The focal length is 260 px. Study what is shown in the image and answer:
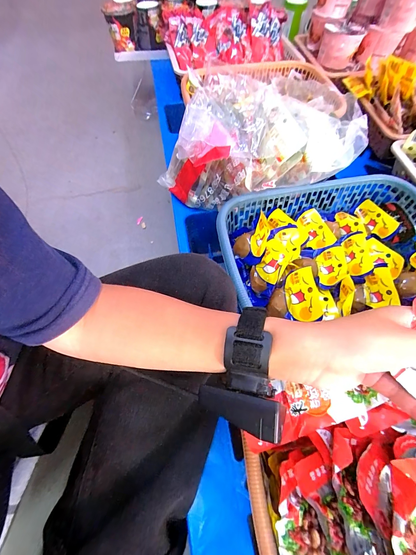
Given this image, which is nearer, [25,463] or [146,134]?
[25,463]

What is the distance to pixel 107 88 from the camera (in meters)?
1.017

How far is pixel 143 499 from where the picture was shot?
28.4cm

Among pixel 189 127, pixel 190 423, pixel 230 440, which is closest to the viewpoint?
pixel 190 423

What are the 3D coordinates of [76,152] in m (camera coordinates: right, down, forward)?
(-0.417, -0.395, 0.811)

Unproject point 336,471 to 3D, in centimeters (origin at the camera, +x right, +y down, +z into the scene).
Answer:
(10.8, 16.3, 22.6)

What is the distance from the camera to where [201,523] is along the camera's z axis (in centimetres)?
30.4

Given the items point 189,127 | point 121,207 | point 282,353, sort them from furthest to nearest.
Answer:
point 121,207 → point 189,127 → point 282,353

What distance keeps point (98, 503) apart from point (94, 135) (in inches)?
37.10

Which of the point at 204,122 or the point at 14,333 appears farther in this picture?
the point at 204,122

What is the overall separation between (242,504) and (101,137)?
39.11 inches

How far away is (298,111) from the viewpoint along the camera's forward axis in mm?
453

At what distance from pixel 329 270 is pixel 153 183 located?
0.521 meters

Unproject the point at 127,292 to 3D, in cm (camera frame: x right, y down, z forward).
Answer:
(-8.2, 1.4, 26.4)

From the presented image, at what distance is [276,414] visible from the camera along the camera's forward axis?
0.663 ft

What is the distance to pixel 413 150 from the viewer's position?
19.48 inches

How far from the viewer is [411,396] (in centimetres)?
20.2

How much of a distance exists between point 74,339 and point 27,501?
361mm

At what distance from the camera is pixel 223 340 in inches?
8.42

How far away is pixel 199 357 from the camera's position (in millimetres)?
224

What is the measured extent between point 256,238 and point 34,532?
0.552 m

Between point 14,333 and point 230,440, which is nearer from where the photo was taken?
point 14,333

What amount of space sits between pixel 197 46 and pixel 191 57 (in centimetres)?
5.9
